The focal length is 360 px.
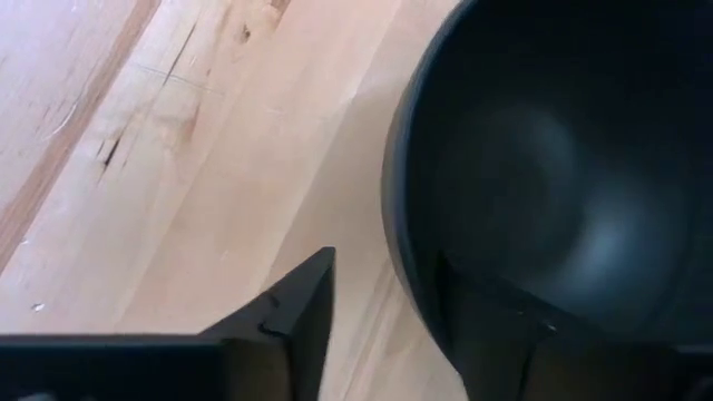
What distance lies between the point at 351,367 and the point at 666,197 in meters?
0.147

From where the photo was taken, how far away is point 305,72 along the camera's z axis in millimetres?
160

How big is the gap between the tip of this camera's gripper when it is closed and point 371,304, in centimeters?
6.3

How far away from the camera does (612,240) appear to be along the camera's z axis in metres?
0.142

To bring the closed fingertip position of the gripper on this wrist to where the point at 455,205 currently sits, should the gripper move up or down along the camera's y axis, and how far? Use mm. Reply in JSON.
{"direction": "up", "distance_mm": 18}

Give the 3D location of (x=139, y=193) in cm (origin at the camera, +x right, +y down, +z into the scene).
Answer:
(-8.8, -0.4, 14.3)

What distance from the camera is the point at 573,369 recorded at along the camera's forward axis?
4.7 centimetres

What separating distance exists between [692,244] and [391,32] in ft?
0.495

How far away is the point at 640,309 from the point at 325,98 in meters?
0.151

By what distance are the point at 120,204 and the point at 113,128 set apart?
0.099 ft

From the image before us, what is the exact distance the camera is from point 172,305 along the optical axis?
14.6 centimetres

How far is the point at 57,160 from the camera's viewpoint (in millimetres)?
136

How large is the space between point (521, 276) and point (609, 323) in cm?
3.5

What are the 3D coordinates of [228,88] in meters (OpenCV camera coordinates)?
(-0.055, -0.049, 0.152)

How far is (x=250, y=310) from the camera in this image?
0.068 meters

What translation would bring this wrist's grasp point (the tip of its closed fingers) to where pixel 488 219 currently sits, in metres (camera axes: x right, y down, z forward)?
(0.040, -0.013, 0.030)

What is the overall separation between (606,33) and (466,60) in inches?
2.05

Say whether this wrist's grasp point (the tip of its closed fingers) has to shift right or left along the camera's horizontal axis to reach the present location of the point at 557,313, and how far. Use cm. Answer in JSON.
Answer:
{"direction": "right", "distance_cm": 2.7}

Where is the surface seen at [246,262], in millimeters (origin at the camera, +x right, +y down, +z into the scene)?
(-48, 25, 153)

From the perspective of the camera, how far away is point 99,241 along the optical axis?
5.49 inches

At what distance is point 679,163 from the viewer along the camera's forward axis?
0.447ft

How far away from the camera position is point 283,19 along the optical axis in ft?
0.519

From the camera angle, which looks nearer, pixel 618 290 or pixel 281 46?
pixel 618 290
